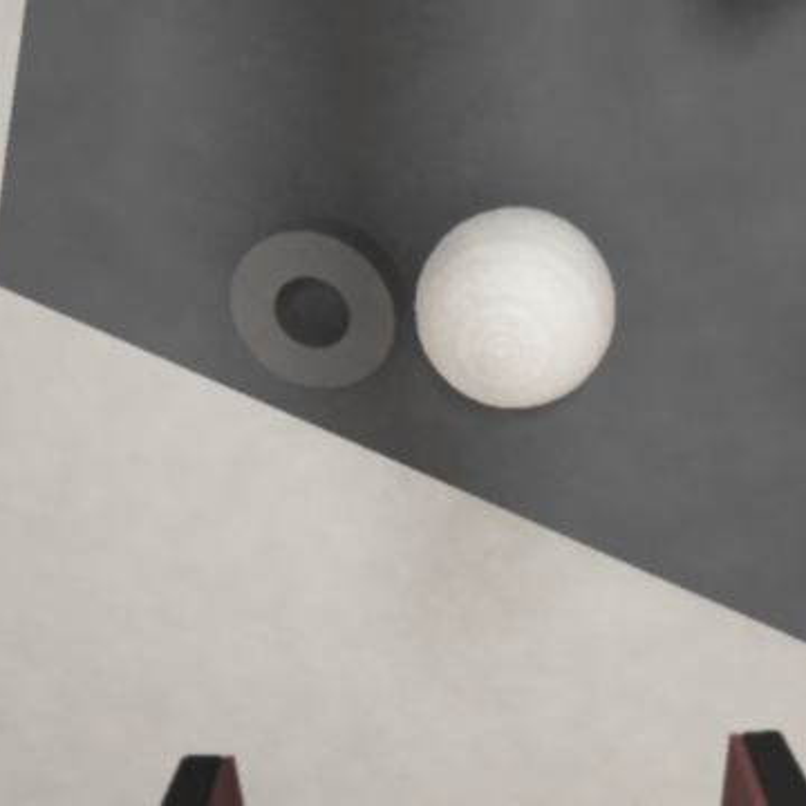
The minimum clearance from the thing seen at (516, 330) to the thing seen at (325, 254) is 0.7 inches.
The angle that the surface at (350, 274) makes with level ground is 0°.
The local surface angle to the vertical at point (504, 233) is 22°.
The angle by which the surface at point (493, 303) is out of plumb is 64°.
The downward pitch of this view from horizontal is 58°.
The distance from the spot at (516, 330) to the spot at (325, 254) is 3.9 inches.
